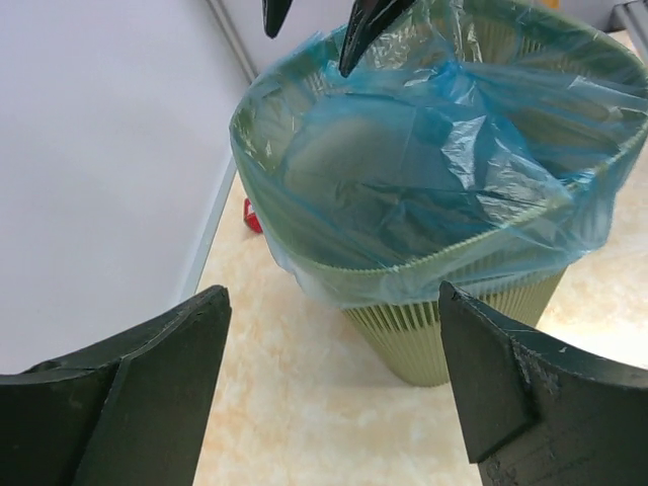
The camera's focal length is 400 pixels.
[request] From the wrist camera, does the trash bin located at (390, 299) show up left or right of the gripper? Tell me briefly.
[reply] For the trash bin, it's right.
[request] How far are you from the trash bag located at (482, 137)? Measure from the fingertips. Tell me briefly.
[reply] approx 0.13 m
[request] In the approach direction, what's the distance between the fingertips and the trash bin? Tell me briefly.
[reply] The trash bin is 0.04 m ahead.
